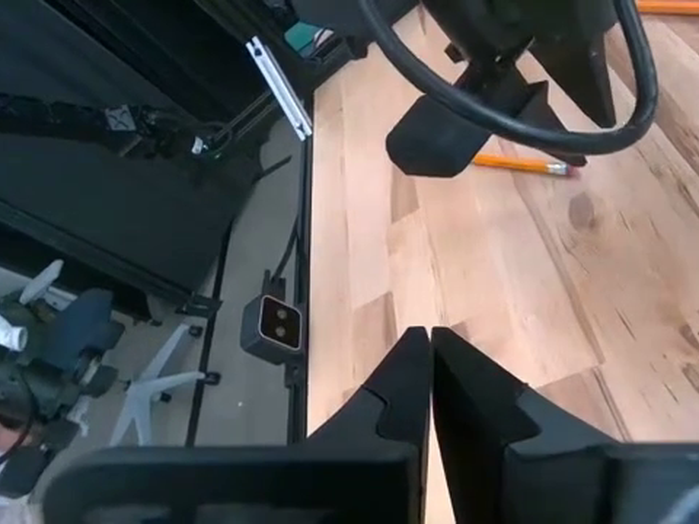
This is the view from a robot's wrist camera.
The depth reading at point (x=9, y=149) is 213 cm.
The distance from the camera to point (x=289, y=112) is 66 cm.
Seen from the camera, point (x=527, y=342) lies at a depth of 28 cm.
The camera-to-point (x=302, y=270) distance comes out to 49 cm.
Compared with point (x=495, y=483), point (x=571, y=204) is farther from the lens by 25 cm.
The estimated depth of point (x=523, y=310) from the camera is 29 cm.
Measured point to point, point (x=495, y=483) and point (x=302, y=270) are 43 cm apart.
